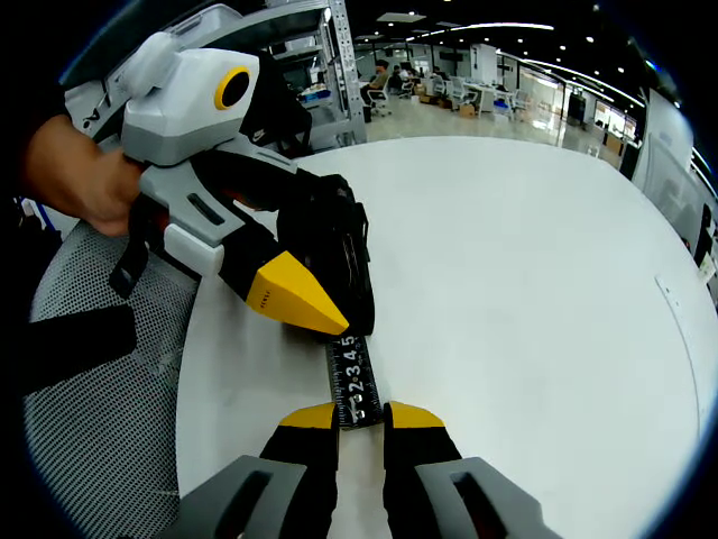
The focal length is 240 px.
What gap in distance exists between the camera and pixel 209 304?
0.195 meters

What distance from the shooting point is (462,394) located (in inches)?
4.91

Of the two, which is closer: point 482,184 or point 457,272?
point 457,272

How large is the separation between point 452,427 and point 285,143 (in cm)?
105.2

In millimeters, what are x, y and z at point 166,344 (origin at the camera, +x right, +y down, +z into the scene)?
(-193, 57, 169)

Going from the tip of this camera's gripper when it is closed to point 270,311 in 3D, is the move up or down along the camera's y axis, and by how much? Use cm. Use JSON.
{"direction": "up", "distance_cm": 4.9}

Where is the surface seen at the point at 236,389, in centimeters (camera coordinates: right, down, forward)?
(-9.1, 7.4, 14.2)

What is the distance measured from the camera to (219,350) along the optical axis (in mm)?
163

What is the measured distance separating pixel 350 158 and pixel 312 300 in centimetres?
32.9

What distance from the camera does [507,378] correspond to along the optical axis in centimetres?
12.4

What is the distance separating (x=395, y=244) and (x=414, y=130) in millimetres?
3107

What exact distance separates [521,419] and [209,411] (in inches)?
8.42

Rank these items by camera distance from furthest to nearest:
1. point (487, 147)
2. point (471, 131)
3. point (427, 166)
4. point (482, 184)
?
1. point (471, 131)
2. point (487, 147)
3. point (427, 166)
4. point (482, 184)

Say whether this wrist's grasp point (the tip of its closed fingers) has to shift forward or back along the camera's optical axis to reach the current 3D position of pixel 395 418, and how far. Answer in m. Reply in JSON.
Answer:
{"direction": "back", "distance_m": 0.037}

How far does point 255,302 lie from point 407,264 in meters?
0.126

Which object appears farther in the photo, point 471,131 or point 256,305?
point 471,131

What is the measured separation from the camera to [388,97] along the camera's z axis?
11.750 feet

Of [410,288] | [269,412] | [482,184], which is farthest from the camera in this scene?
[482,184]

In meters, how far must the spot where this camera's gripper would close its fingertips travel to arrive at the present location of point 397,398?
0.018

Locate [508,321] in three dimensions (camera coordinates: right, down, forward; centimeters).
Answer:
(10.6, 2.6, 14.9)

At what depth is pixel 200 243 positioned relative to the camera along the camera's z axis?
0.292 feet

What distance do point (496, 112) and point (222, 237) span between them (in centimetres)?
478.7

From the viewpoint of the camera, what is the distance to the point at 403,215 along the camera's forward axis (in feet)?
0.765

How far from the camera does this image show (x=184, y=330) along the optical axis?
195 millimetres

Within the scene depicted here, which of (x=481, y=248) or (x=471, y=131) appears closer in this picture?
(x=481, y=248)

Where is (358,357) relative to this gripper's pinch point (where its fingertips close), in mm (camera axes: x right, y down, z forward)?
(-6, -23, -2)

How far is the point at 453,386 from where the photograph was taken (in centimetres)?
12.9
